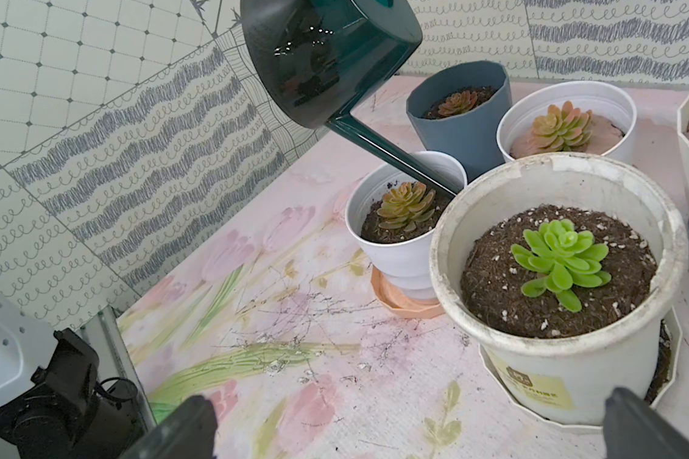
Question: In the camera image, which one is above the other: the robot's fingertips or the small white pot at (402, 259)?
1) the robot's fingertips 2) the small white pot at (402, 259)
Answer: 2

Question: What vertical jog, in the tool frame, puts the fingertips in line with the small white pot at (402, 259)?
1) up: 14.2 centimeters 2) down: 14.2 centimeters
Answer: 2

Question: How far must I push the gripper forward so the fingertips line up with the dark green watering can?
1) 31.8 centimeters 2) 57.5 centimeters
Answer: 1

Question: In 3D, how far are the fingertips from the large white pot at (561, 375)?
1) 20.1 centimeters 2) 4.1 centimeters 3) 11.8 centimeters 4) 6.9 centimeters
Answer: 1

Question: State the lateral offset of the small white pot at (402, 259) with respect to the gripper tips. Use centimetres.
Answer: left: 0.3 centimeters

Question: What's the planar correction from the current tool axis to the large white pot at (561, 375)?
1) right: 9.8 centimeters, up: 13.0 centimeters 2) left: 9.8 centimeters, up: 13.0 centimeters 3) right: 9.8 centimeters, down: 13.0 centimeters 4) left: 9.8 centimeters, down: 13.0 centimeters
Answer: 3

